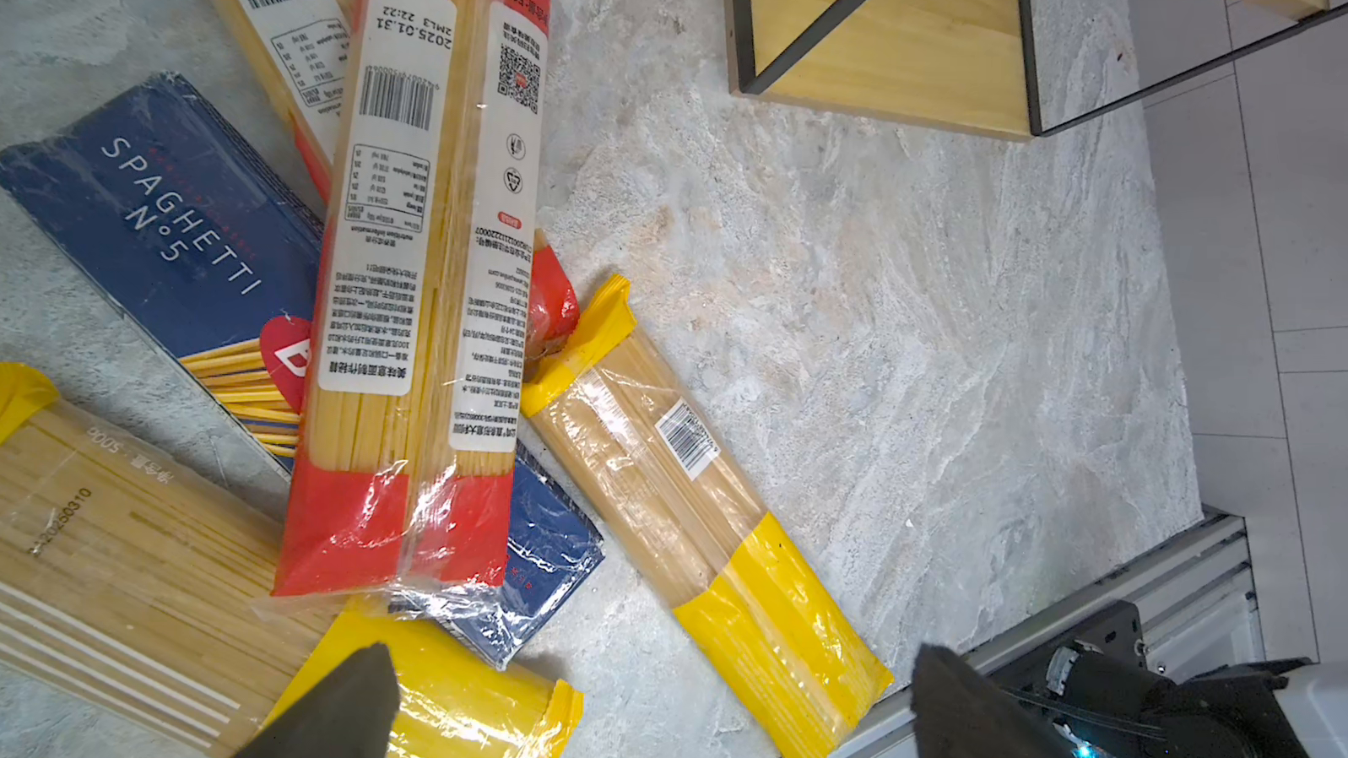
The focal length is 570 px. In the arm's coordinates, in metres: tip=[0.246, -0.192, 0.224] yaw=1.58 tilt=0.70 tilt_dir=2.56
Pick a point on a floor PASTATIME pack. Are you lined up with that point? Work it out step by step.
Floor PASTATIME pack: at (89, 585)
Where the gripper would land, going straight down: (496, 500)
Offset right in the picture ≈ -0.142 m
Offset up in the picture ≈ -0.023 m
Picture right, in the arm's axes = (cos(yaw), sin(yaw)) = (cos(1.58), sin(1.58)) = (-0.009, 1.000)
Picture up, in the arm's axes = (-sin(yaw), cos(yaw)) = (-1.000, -0.009)
Move = offset right × picture right + offset up × picture up = -0.142 × (-0.009, 1.000) + (-0.023) × (-1.000, -0.009) = (0.024, -0.142) m
Goal = tip + move = (0.246, -0.192) + (0.024, -0.142) = (0.270, -0.334) m
Length of the move = √(0.024² + (-0.142)²) = 0.144 m
Lined up (within 0.02 m)? 0.144 ≥ 0.02, so no
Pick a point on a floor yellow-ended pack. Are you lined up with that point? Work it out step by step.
Floor yellow-ended pack: at (701, 515)
Where the gripper would land, going straight down: (496, 500)
Offset right in the picture ≈ 0.116 m
Offset up in the picture ≈ -0.020 m
Picture right, in the arm's axes = (cos(yaw), sin(yaw)) = (cos(1.58), sin(1.58)) = (-0.009, 1.000)
Picture up, in the arm's axes = (-sin(yaw), cos(yaw)) = (-1.000, -0.009)
Move = offset right × picture right + offset up × picture up = 0.116 × (-0.009, 1.000) + (-0.020) × (-1.000, -0.009) = (0.019, 0.116) m
Goal = tip + move = (0.246, -0.192) + (0.019, 0.116) = (0.265, -0.076) m
Length of the move = √(0.019² + 0.116²) = 0.118 m
Lined up (within 0.02 m)? 0.118 ≥ 0.02, so no
